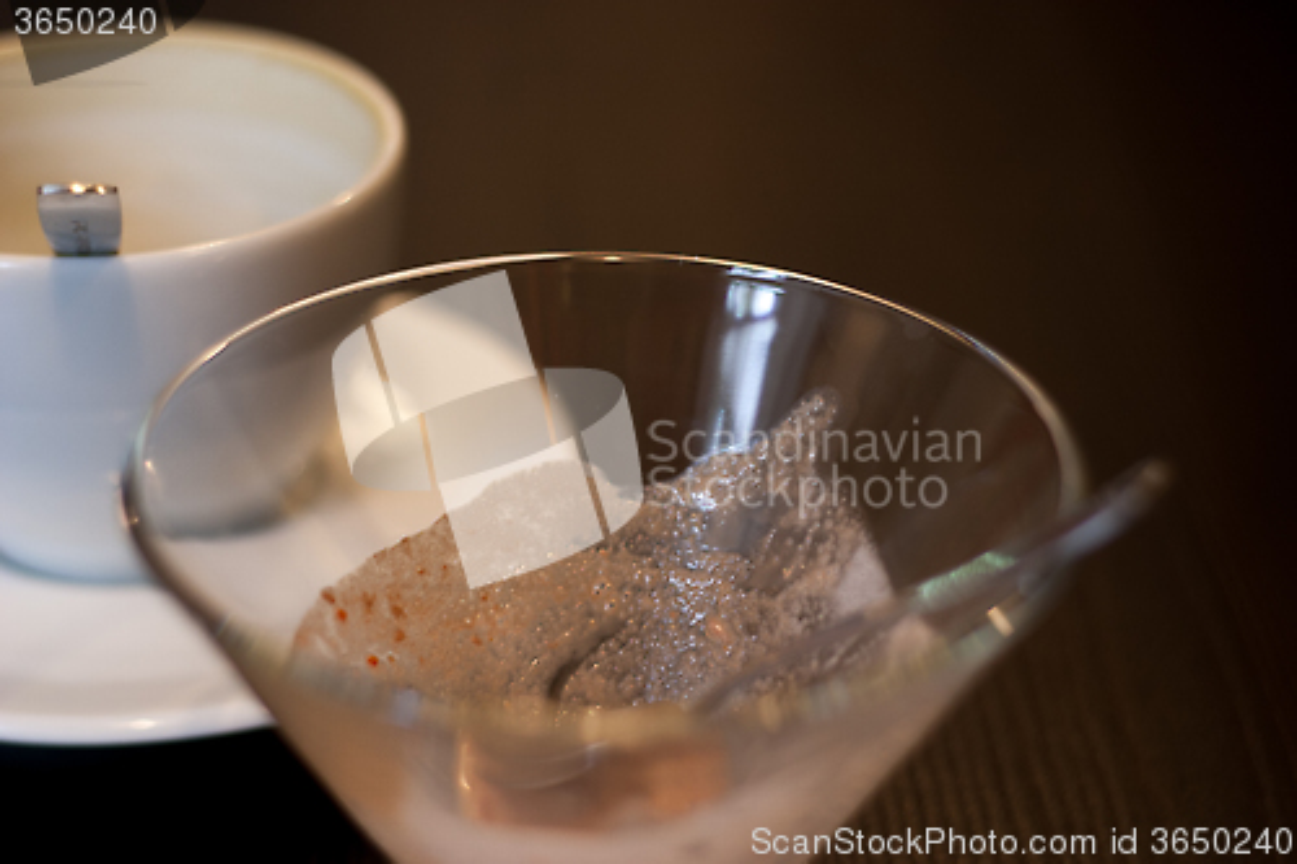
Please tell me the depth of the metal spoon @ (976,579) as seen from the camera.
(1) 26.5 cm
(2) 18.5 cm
2
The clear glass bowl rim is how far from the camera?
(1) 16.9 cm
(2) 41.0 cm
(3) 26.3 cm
1
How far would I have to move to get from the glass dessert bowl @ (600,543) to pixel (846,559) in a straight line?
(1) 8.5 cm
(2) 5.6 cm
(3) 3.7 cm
3
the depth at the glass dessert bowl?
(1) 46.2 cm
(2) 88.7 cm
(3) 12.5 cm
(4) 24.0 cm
4
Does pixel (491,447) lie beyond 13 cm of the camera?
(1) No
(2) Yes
2
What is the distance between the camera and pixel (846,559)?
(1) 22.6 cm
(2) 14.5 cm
1
